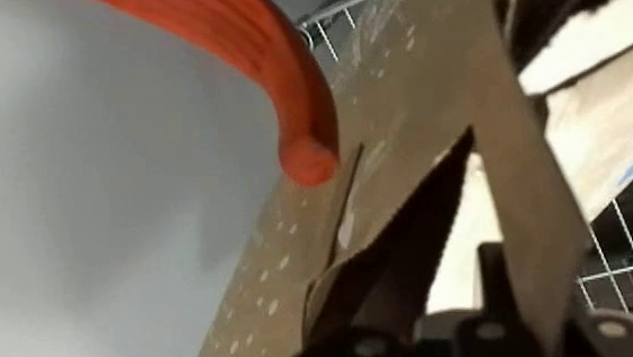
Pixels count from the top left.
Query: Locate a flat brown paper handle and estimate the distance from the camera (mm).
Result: column 534, row 209, 137 mm
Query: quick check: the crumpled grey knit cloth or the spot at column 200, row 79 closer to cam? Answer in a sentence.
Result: I can't answer that: there isn't a crumpled grey knit cloth in the photo.
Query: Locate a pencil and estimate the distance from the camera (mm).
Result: The camera can't see the pencil from here.
